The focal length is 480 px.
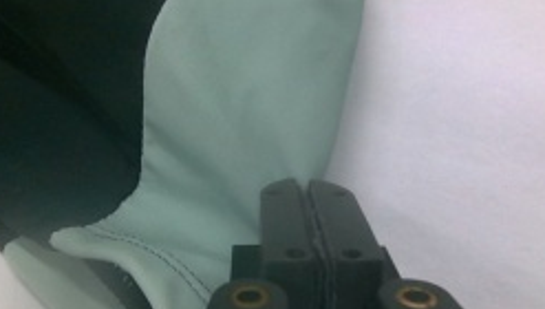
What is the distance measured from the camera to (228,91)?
124mm

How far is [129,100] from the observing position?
0.135m

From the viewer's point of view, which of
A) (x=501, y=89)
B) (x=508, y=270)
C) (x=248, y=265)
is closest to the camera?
(x=248, y=265)

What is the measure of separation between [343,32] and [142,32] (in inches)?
2.38

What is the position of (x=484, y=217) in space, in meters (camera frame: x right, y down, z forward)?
(0.054, 0.016, 0.122)

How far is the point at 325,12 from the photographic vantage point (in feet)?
0.479

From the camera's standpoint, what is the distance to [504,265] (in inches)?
4.51

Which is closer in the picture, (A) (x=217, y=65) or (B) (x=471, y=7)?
(A) (x=217, y=65)

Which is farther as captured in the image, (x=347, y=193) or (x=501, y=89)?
(x=501, y=89)

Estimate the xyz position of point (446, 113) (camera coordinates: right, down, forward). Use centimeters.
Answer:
(5.0, -1.2, 14.0)

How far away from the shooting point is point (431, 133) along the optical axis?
0.447 feet

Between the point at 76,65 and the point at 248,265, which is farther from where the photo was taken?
the point at 76,65

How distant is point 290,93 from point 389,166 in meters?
0.033

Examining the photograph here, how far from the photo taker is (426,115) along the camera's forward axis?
5.49 inches

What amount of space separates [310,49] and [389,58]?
2.9cm

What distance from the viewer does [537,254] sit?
0.379ft

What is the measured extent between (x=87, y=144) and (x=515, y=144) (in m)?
0.117

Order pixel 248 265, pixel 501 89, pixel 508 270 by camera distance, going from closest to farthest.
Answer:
1. pixel 248 265
2. pixel 508 270
3. pixel 501 89

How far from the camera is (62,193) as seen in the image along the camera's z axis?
0.117 meters

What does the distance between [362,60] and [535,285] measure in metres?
0.077

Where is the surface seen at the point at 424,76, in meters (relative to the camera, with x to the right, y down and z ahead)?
(0.046, -0.023, 0.148)

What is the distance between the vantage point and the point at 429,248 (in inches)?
4.62

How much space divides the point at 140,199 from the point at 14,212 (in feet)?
0.096
